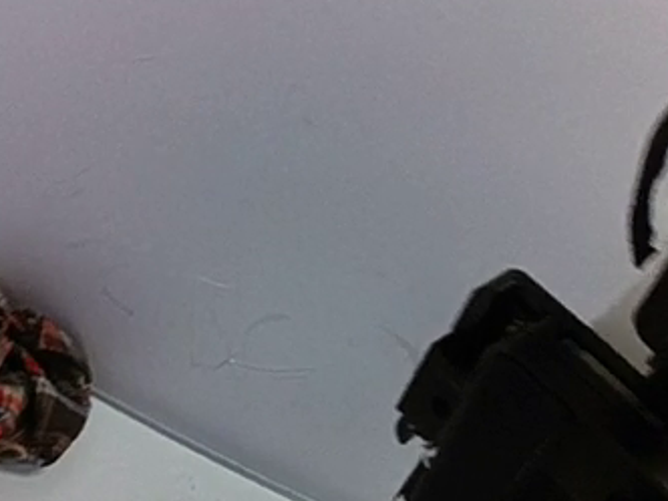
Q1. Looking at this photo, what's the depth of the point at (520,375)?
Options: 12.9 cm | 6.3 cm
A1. 12.9 cm

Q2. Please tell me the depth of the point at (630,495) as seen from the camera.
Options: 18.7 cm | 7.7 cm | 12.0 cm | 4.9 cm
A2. 12.0 cm

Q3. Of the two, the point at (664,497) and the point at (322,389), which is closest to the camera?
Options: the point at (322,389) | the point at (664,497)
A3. the point at (664,497)

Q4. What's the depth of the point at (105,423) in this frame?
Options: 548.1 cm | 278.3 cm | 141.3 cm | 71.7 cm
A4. 71.7 cm

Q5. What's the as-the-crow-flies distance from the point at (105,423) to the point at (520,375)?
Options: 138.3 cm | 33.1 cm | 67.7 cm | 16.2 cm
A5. 67.7 cm

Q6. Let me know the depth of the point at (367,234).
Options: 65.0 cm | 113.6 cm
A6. 65.0 cm

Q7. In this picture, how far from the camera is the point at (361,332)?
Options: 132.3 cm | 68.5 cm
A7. 68.5 cm

